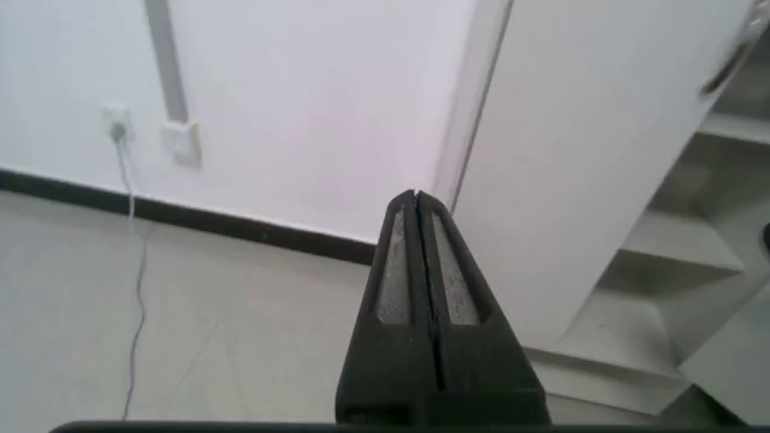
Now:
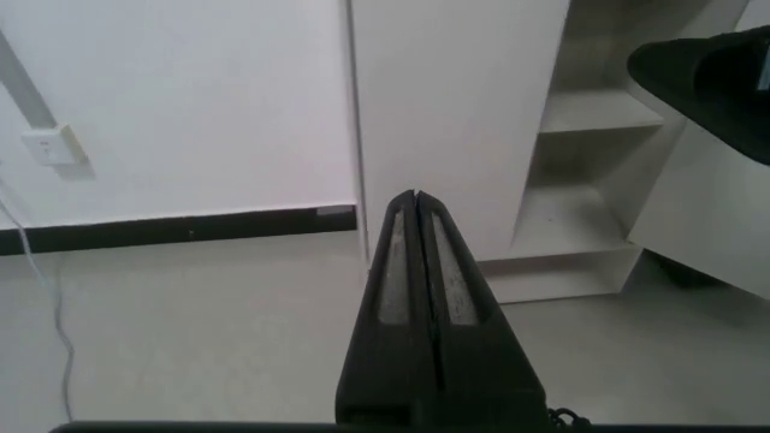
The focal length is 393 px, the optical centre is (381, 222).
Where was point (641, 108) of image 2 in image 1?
[725, 250]
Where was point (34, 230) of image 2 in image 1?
[140, 198]
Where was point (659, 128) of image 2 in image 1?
[738, 273]
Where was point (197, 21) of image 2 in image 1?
[332, 66]
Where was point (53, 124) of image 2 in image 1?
[185, 120]
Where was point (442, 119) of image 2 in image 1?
[531, 222]
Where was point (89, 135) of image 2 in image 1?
[210, 135]
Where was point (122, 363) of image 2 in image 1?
[182, 341]
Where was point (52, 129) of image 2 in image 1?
[183, 124]
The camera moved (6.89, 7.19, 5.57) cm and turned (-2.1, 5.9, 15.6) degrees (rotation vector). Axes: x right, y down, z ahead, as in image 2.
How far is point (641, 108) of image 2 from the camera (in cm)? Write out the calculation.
In image 1: (725, 250)
Lens distortion: too large to triangulate
Estimated depth ≈ 69.4 cm
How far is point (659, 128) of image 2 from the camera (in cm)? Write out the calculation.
In image 1: (738, 273)
Lens distortion: too large to triangulate
Estimated depth ≈ 66.8 cm
